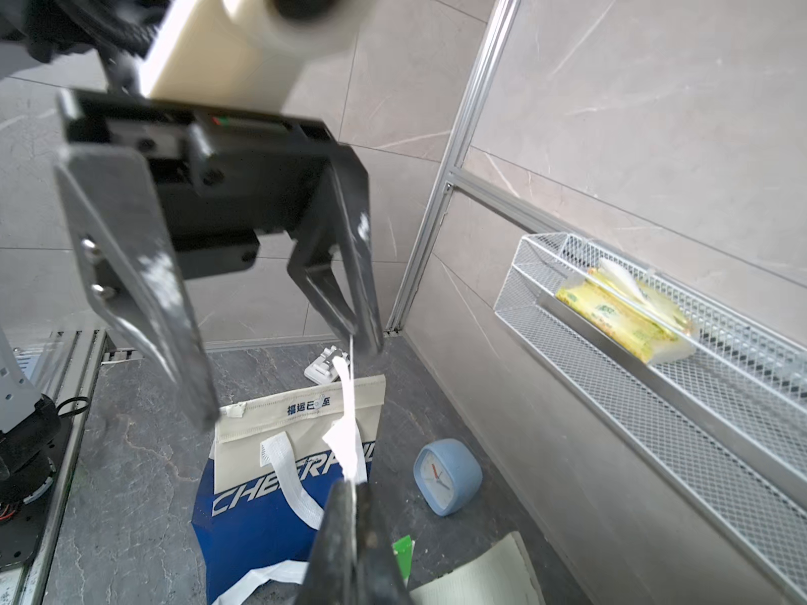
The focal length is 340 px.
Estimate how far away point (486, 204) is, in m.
0.724
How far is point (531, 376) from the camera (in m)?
0.638
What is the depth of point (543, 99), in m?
0.602
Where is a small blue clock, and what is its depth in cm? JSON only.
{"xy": [448, 473], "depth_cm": 52.6}
